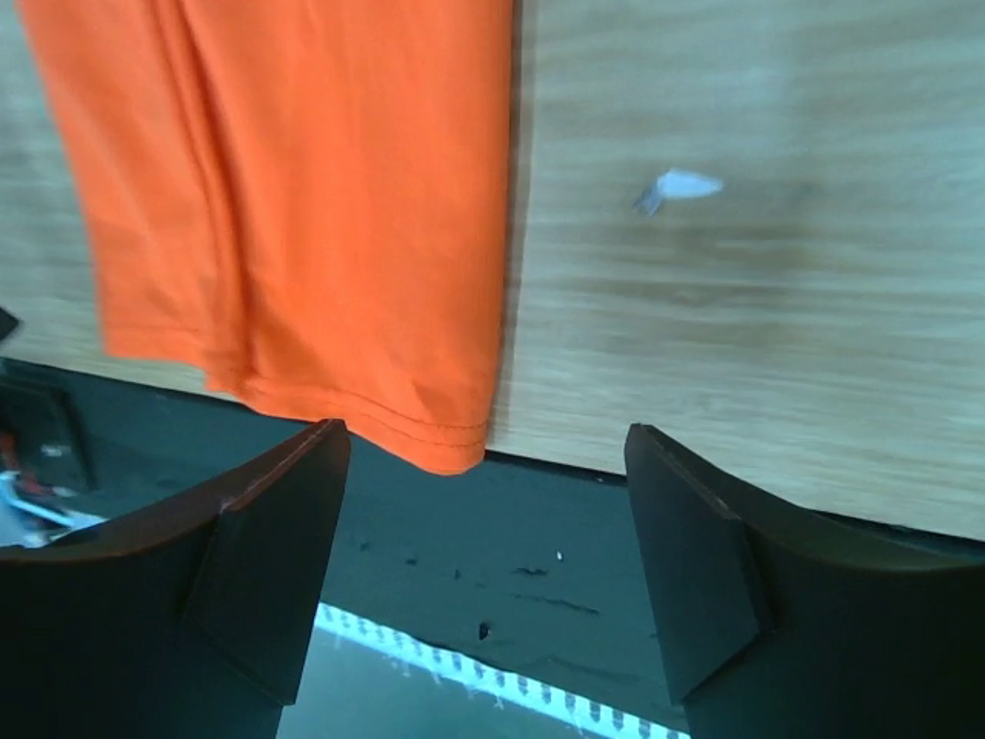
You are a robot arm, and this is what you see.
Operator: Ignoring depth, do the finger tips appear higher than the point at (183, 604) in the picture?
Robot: Yes.
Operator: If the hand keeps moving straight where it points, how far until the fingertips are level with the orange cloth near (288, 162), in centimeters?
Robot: 11 centimeters along the approach axis.
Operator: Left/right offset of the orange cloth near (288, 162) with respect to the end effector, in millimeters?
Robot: It comes to 70 millimeters left.
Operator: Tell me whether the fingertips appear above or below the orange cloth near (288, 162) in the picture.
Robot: The fingertips appear below the orange cloth near (288, 162) in the picture.
